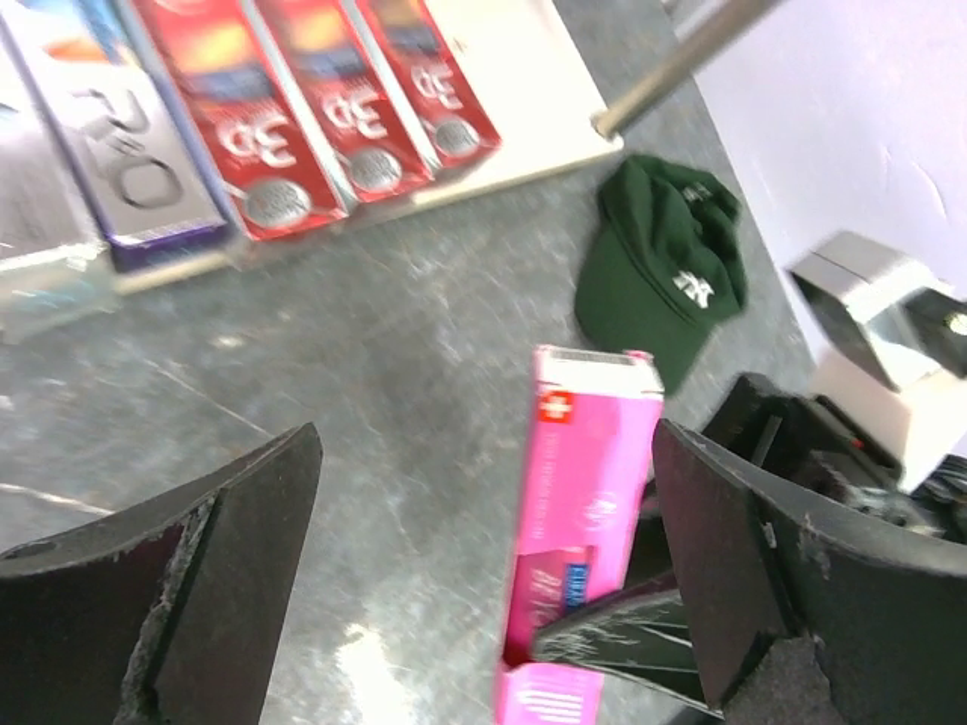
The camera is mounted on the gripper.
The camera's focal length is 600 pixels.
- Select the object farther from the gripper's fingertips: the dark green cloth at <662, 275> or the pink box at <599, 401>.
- The dark green cloth
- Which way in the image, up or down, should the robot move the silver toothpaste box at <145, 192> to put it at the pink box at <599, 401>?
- Down
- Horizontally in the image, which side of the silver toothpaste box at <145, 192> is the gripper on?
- Right
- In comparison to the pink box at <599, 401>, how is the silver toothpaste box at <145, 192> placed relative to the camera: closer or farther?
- Farther
